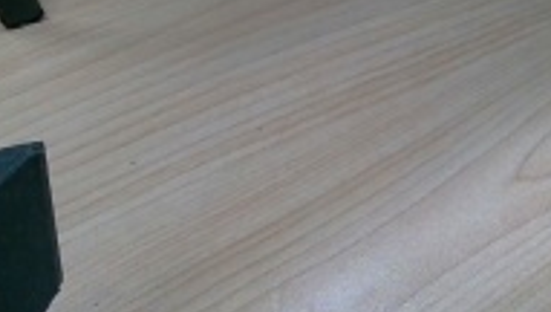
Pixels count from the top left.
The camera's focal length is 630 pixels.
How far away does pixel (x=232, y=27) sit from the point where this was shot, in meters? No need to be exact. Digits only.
0.18
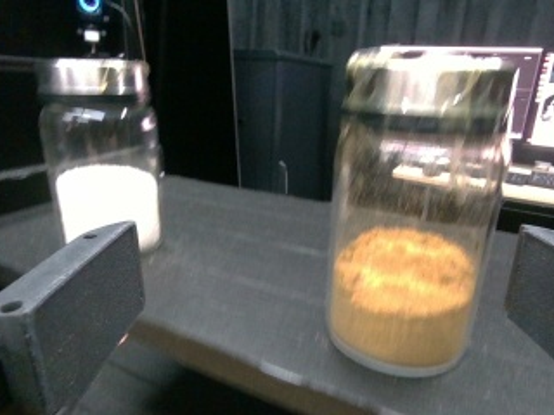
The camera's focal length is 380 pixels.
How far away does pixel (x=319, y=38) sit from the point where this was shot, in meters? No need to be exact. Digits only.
2.15
